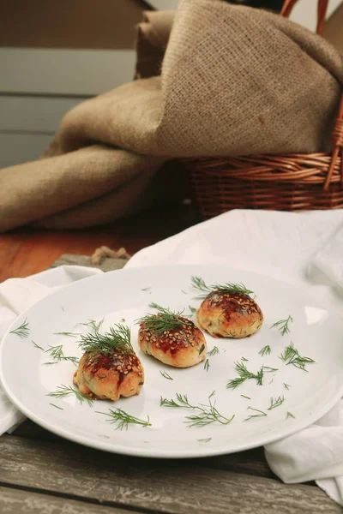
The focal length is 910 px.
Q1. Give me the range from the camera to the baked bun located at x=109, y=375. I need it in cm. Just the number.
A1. 78.3

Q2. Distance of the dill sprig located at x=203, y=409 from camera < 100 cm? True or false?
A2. true

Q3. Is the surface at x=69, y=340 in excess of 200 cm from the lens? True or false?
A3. false

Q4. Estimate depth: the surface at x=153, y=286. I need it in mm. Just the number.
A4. 1005

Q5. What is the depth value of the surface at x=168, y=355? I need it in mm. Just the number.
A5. 843

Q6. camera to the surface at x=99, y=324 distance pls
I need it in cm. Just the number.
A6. 92.3

